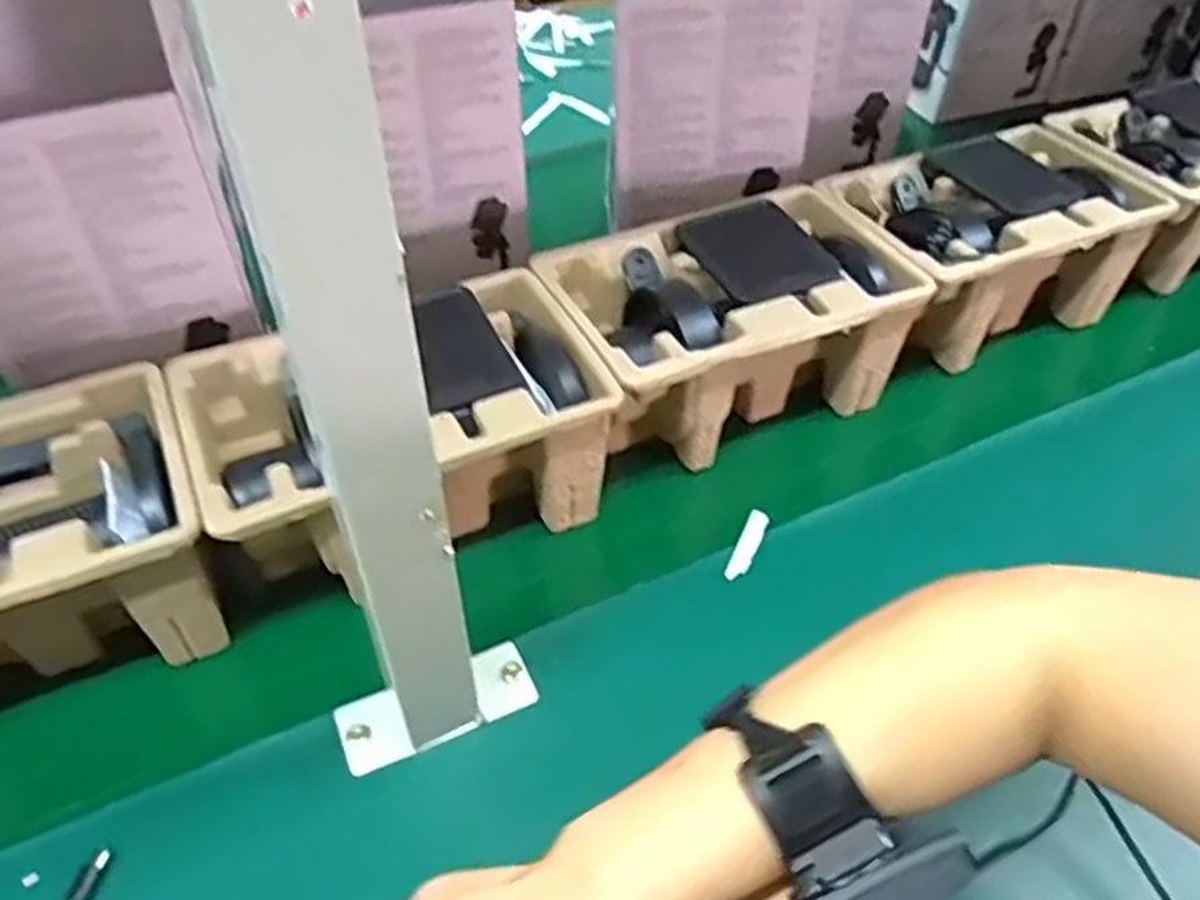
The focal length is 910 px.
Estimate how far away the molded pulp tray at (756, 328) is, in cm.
62.1
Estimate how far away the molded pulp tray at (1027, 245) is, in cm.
69.5
